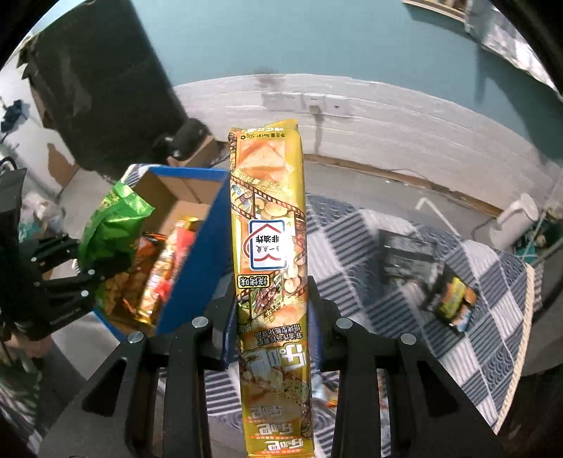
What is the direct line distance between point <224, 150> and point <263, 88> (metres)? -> Around 0.474 metres.
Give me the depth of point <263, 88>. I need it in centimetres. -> 72.6 centimetres from the camera.
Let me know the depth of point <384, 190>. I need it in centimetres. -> 80.4 centimetres.
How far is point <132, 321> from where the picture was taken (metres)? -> Somewhere near 0.320 metres.
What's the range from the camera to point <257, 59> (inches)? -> 24.1 inches.
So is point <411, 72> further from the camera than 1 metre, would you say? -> no
